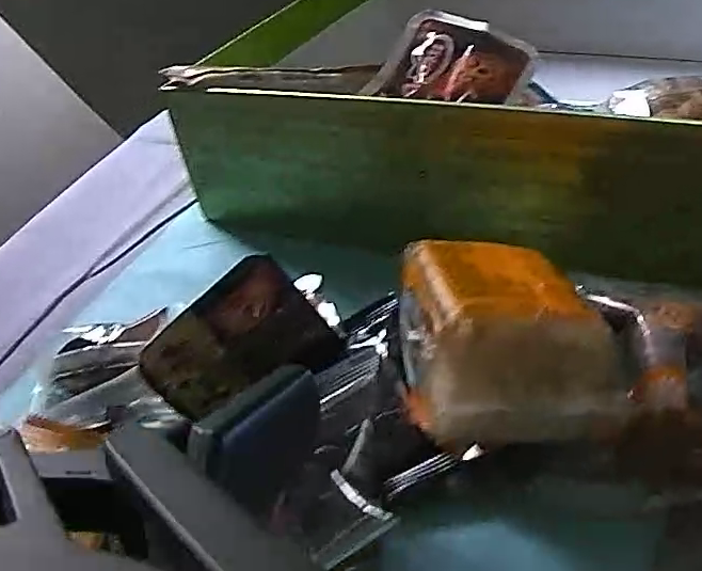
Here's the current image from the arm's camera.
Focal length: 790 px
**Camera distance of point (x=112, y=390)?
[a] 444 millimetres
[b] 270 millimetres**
b

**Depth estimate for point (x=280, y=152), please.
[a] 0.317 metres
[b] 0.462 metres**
a

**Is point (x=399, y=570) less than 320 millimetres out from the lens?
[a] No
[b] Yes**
b

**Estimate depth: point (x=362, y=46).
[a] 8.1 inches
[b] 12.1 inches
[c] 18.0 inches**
c

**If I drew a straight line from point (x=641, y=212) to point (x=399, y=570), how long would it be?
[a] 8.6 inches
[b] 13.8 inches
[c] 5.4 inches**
c

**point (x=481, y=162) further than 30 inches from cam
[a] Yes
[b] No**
b

